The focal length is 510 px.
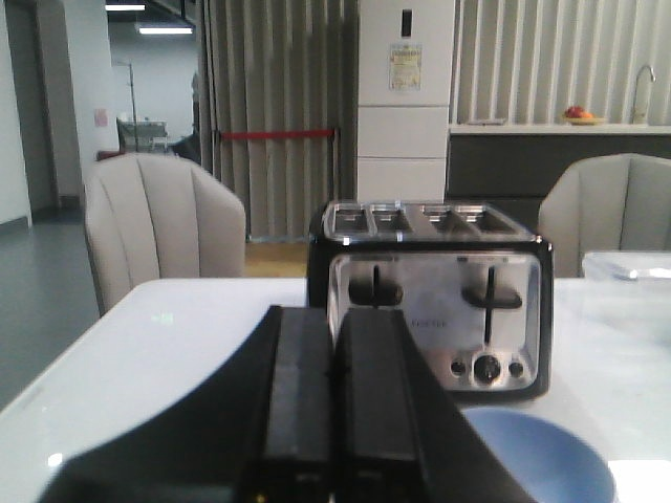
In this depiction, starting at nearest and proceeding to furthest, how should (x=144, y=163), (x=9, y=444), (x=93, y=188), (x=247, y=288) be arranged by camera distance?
(x=9, y=444)
(x=247, y=288)
(x=93, y=188)
(x=144, y=163)

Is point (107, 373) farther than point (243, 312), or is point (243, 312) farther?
point (243, 312)

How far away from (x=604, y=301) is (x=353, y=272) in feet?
1.535

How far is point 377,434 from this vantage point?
0.075 meters

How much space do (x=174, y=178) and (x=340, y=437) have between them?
1.628 m

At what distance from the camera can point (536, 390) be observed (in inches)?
20.87

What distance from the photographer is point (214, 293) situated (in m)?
0.859

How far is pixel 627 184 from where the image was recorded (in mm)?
1680

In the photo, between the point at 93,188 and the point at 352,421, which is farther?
the point at 93,188

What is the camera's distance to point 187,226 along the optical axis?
5.274 ft

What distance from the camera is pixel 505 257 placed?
0.510 metres

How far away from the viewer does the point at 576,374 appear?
0.608 m

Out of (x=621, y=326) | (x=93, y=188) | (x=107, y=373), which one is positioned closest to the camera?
(x=107, y=373)

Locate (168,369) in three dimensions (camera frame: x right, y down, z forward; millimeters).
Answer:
(-198, 166, 609)

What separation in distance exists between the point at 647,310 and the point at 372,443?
31.46 inches

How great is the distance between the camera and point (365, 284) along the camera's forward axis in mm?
522

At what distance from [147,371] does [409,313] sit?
0.317m

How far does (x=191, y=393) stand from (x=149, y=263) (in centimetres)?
148.7

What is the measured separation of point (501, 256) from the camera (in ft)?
1.673

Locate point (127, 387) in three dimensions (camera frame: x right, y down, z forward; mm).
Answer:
(-231, 175, 571)

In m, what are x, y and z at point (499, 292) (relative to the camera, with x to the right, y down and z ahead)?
(0.163, 0.064, 0.514)

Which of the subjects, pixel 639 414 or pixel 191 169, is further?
pixel 191 169
